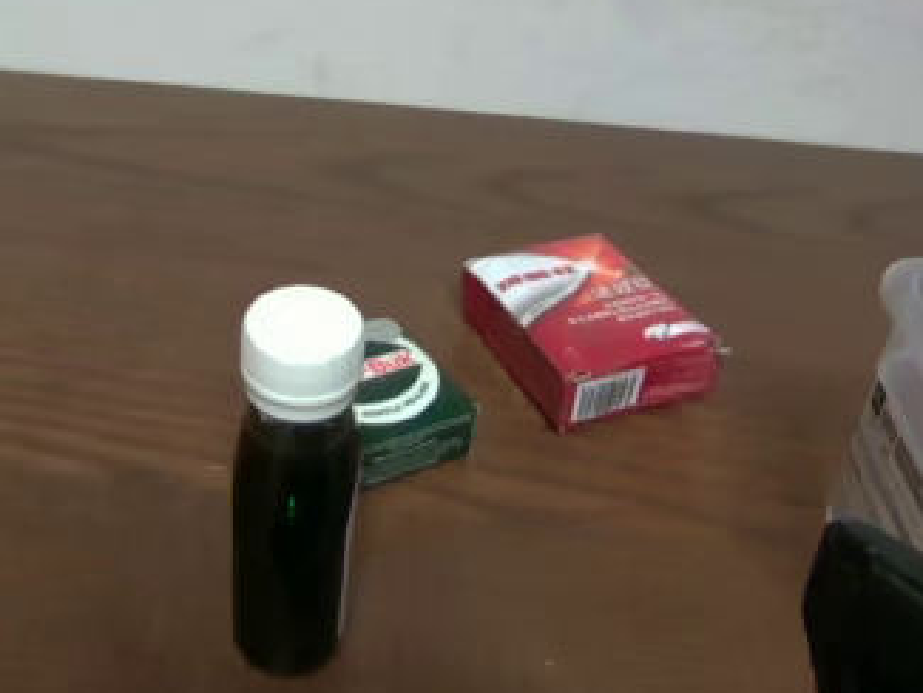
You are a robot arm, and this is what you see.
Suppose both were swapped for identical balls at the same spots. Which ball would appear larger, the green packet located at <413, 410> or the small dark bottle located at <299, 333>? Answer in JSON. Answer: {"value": "the small dark bottle"}
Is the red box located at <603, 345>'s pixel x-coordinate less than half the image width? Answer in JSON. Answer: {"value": "no"}
